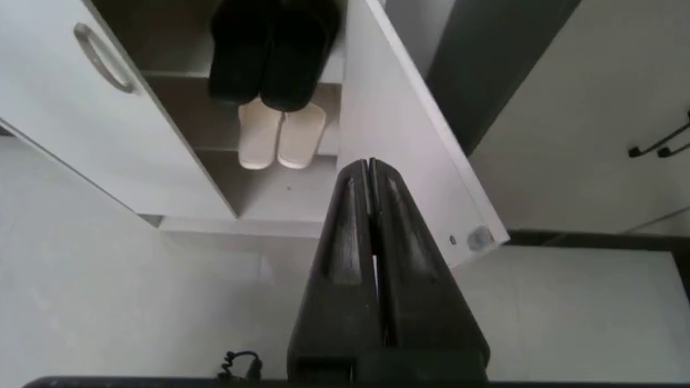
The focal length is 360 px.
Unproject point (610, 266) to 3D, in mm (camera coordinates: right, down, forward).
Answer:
(829, 226, 1134)

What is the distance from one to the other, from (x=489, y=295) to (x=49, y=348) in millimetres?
1257

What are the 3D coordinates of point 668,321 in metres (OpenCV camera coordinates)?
(0.964, 0.382, 1.086)

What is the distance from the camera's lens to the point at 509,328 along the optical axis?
106.1 centimetres

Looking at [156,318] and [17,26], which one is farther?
[156,318]

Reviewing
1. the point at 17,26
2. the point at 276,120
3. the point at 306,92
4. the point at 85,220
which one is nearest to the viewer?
the point at 17,26

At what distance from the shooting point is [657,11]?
1.309 feet

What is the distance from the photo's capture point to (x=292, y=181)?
1.026m

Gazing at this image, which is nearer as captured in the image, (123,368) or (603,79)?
(603,79)

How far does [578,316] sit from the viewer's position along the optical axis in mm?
1083

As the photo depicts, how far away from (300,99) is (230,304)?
28.81 inches

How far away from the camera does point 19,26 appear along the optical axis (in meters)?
0.373

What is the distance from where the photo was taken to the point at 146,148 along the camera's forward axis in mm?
578

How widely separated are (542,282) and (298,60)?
3.283ft

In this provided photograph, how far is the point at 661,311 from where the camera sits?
3.592 ft

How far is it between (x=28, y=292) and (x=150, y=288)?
34.4cm

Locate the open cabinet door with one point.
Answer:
(412,126)

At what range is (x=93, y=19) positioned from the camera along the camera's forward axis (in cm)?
36.9
